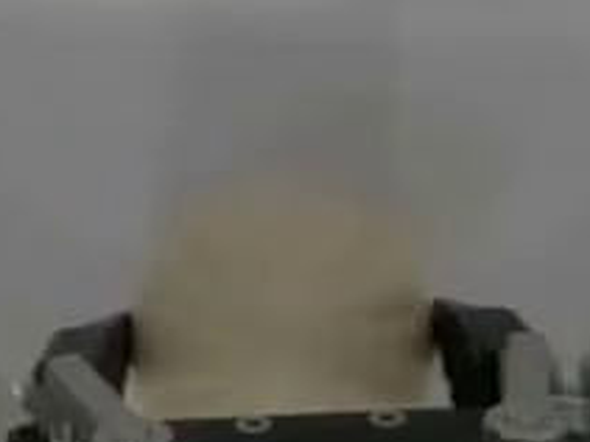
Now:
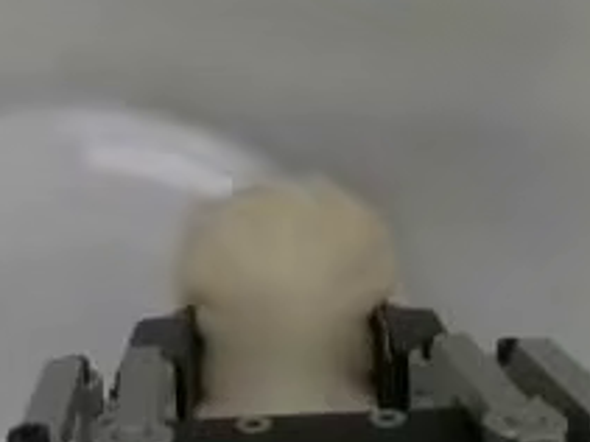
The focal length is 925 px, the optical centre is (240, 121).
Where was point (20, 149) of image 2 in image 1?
out of view
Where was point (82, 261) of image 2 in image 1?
out of view
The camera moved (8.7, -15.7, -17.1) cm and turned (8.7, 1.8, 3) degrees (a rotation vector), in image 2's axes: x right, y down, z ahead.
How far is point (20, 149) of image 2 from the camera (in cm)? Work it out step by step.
Same point in image 1: out of view, so can't triangulate
Estimated depth ≈ 43.1 cm
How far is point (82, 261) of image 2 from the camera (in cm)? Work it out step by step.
Same point in image 1: out of view, so can't triangulate
Estimated depth ≈ 43.7 cm
